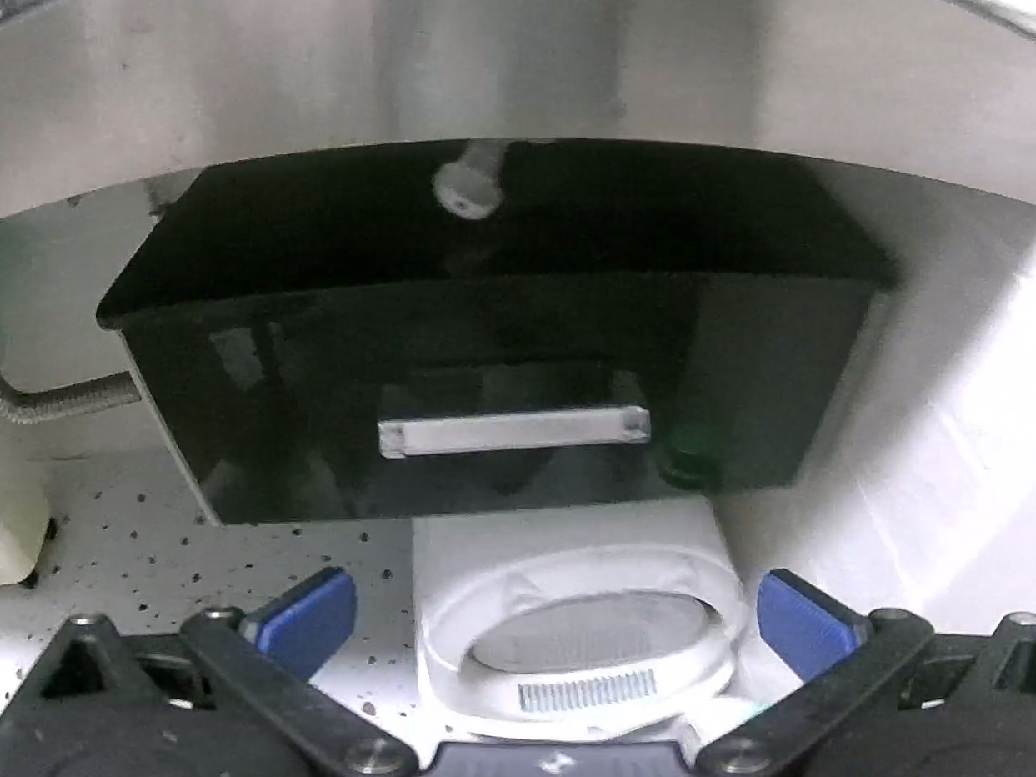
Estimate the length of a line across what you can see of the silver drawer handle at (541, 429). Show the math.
Physical size ≈ 14.8 cm
Edge pixels: (379, 440), (649, 422)
Size in the image = √((649 − 379)² + (440 − 422)²) = 271 px
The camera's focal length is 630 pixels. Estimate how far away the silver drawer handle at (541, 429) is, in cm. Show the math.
Depth = focal length × physical size / size in the image = 630 × 14.8 / 271 = 34.4 cm
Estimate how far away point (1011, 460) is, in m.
0.26
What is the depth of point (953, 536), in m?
0.31
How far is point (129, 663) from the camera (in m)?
0.07
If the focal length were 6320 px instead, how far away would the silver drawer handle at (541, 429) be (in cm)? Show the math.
Depth = focal length × physical size / size in the image = 6320 × 14.8 / 271 = 345.2 cm
